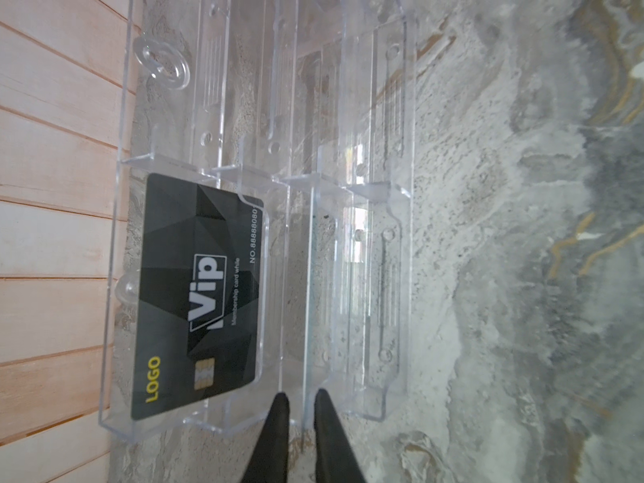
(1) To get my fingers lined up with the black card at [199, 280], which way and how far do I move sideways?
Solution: Left 1.6 in.
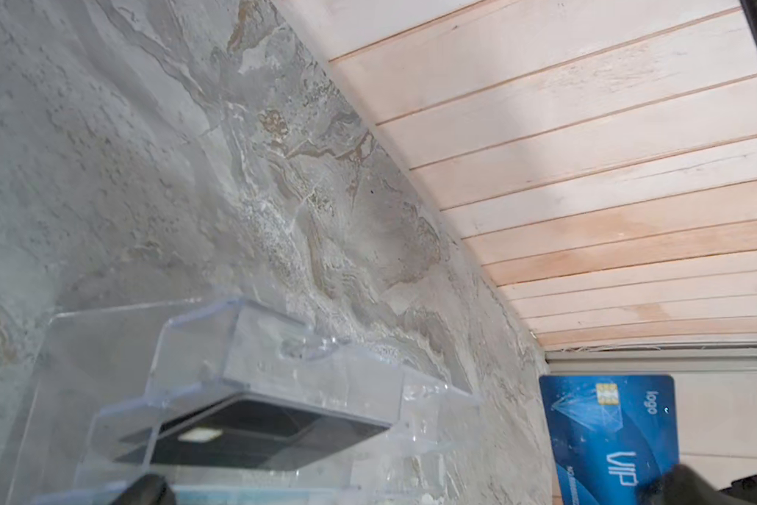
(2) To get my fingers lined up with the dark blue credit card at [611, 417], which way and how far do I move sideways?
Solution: Right 3.5 in.
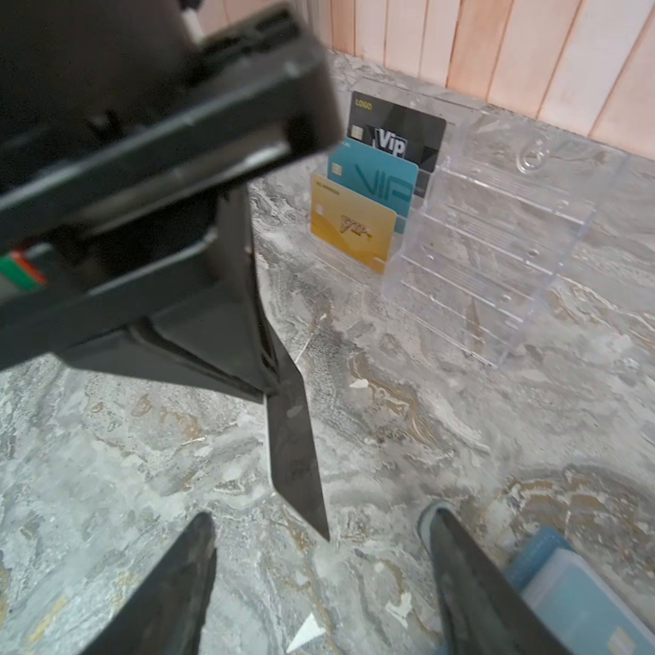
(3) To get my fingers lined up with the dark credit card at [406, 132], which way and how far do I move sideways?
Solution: Right 2.7 in.
